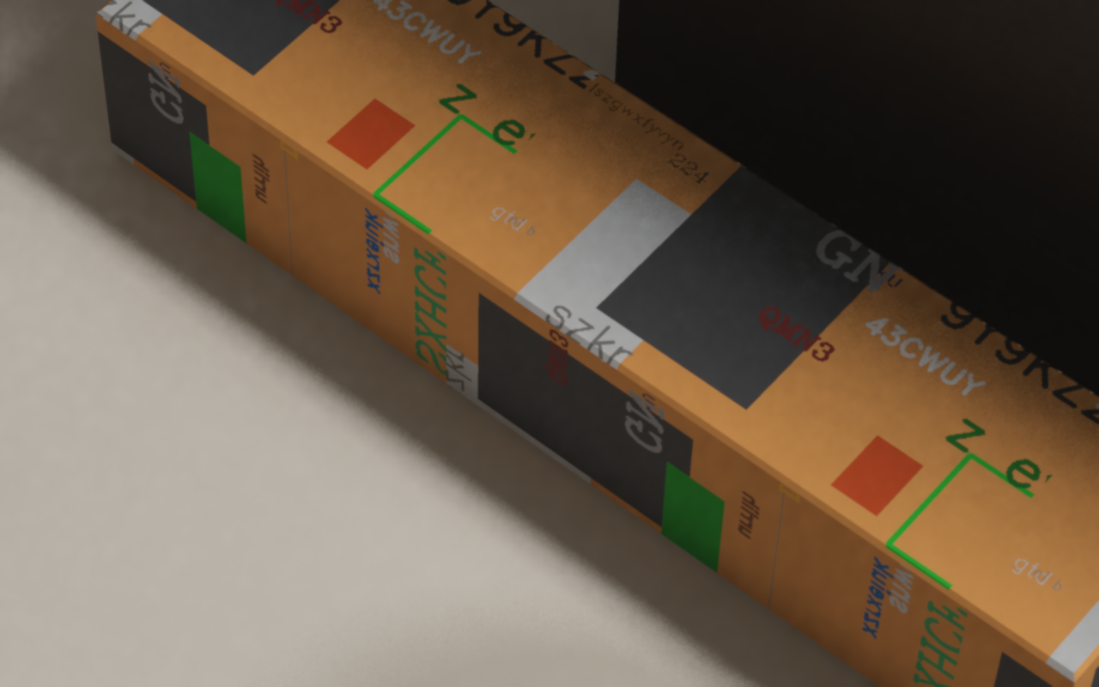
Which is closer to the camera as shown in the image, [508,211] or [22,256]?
[508,211]

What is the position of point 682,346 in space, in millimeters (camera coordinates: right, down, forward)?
(20, 0, 557)

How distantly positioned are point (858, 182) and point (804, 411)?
6.0 centimetres

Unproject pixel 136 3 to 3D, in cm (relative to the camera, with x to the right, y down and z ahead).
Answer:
(-6.6, -5.4, 59.4)

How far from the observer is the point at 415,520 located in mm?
582

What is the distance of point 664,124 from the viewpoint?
58.2 centimetres

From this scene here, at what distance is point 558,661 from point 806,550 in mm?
44

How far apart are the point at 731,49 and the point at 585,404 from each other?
6.6 cm

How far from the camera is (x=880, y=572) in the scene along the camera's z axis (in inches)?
21.35

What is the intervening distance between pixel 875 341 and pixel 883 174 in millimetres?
42

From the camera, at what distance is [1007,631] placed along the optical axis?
0.530 metres

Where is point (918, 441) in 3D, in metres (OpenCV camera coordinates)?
(0.054, 0.014, 0.548)

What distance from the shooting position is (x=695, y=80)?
0.606 meters

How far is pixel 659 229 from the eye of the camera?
0.570 metres

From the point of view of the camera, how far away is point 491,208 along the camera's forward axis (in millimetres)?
572

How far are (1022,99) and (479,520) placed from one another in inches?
4.22

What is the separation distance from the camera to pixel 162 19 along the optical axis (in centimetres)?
59.2

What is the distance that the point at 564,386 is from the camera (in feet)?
1.870

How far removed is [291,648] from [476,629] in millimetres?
28
